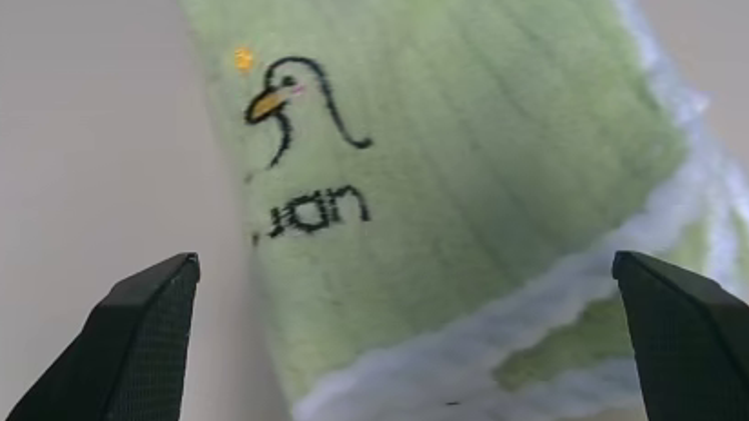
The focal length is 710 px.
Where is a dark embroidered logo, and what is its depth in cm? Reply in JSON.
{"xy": [311, 213], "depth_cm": 20.4}
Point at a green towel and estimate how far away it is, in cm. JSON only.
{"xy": [460, 122], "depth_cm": 20.9}
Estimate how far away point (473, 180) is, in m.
0.20
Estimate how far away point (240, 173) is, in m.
0.22
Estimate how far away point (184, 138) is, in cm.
23.3
